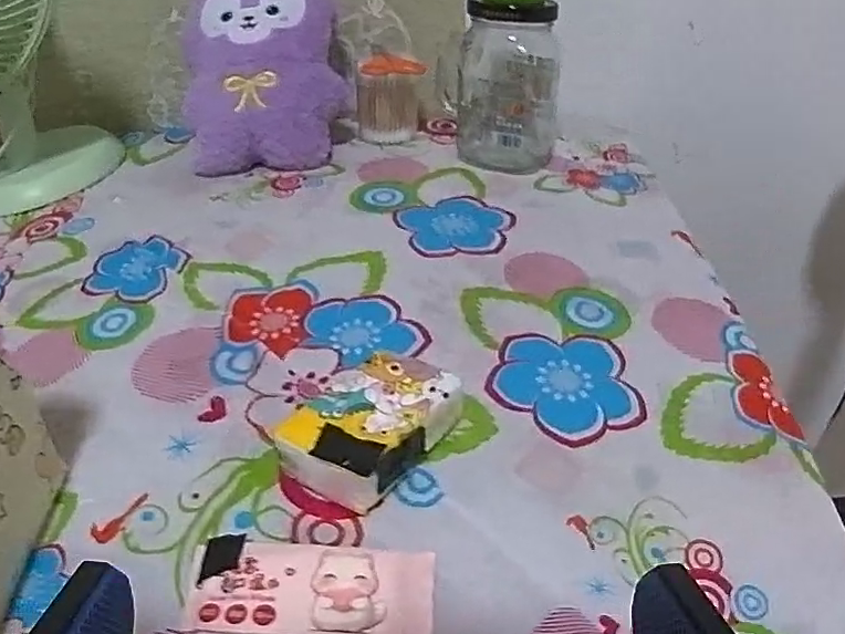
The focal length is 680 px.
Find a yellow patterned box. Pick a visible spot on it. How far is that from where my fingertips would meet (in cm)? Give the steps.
Where the fingertips would meet: pixel (386, 573), depth ~ 12.9 cm
Yellow patterned box: pixel (345, 444), depth ~ 27.6 cm
Forward = object depth - fingertip depth = 27.6 - 12.9 = 14.7 cm
Right of the fingertips ~ -1.5 cm
Down from the fingertips ~ -1.3 cm
Total distance = sqrt(forward**2 + right**2 + down**2) = sqrt(14.7**2 + (-1.5)**2 + (-1.3)**2) = 14.8 cm
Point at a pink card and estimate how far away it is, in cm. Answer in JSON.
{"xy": [284, 593], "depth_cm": 24.1}
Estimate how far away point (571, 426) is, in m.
0.314
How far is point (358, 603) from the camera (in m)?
0.238
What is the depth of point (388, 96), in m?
0.562
